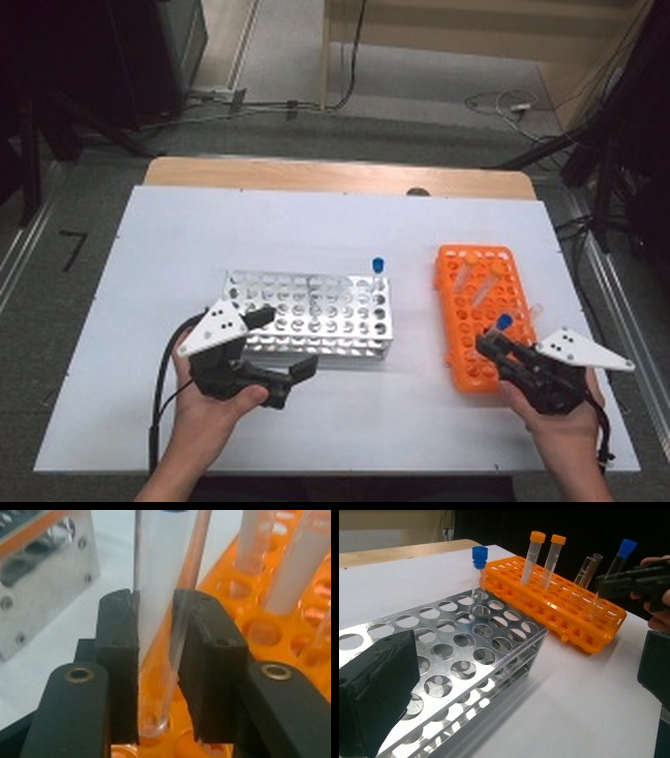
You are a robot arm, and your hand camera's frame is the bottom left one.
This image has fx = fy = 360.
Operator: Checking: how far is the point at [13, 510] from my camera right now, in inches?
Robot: 7.9 inches
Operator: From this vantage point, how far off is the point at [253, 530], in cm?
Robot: 18.2 centimetres
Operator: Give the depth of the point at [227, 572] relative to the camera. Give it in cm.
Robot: 19.8 centimetres
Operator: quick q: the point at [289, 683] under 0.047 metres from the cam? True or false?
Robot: false
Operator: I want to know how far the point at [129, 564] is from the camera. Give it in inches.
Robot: 11.2 inches
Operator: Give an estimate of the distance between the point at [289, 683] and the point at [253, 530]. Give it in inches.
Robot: 5.0 inches
